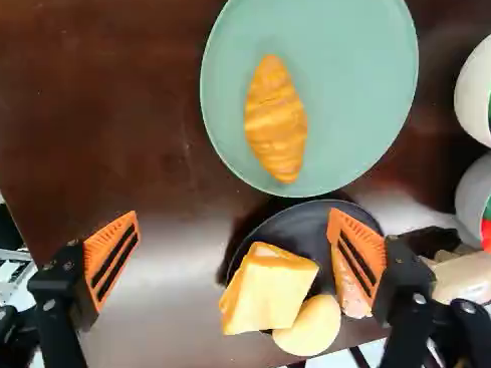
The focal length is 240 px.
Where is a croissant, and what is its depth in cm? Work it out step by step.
Pixel: (276, 118)
Edges: (275, 55), (275, 177)
Size in the image = 177 - 55 = 122 px
Actual size ~ 13.0 cm
Distance = focal length * actual size / size in the image = 240 * 13.0 / 122 = 25.6 cm
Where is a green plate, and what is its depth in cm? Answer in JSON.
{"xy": [358, 52], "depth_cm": 27.0}
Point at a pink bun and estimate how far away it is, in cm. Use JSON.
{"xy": [345, 285], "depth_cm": 33.5}
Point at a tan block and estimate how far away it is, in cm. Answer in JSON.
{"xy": [468, 275], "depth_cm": 36.4}
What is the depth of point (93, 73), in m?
0.232
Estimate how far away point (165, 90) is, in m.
0.250
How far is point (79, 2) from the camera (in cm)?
21.1
